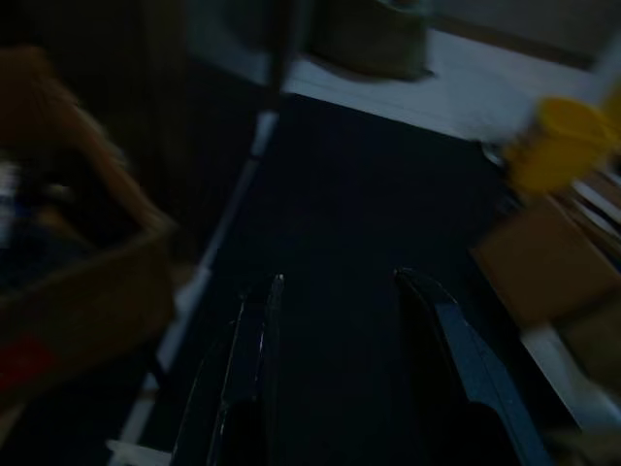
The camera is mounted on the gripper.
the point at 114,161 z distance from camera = 40.2 centimeters
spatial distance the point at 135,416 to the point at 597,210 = 101.5 centimeters
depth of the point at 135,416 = 70.8 centimeters
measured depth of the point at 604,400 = 77.6 centimeters
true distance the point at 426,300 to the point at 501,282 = 98.1 centimeters
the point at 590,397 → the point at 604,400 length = 2.3 centimeters
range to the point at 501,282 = 95.6 centimeters
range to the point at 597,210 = 83.9 centimeters
